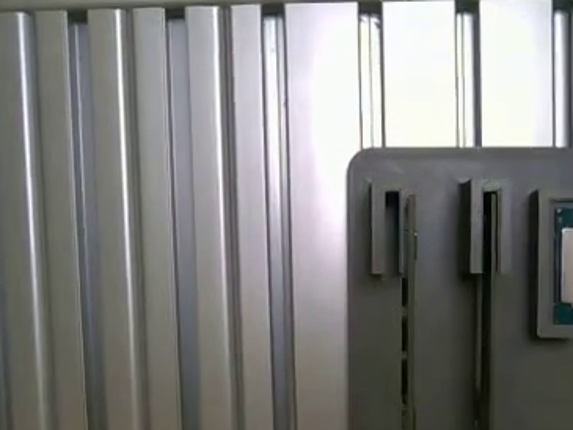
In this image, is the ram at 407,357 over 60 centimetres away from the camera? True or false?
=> False
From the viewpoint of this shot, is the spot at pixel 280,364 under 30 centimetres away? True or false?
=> True
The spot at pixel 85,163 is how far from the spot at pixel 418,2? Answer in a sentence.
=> distance from the spot at pixel 418,2 to the spot at pixel 85,163 is roughly 15.3 centimetres
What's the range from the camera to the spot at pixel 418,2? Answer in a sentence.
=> The distance between the lens and the spot at pixel 418,2 is 25.9 centimetres.
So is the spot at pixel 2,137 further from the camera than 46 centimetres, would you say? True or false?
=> False
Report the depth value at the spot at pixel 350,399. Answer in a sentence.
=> The depth of the spot at pixel 350,399 is 24.7 centimetres.
